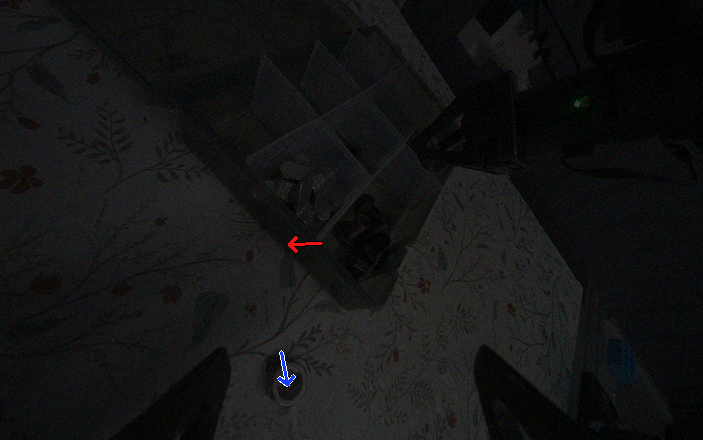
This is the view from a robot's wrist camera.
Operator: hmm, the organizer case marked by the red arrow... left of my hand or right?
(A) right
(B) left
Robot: B
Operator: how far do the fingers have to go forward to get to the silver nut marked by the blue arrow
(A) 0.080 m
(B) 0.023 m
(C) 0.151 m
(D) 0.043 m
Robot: D
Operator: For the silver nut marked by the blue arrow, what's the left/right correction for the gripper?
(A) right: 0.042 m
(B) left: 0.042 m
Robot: B
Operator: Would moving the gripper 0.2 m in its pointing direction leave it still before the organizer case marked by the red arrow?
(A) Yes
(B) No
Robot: B
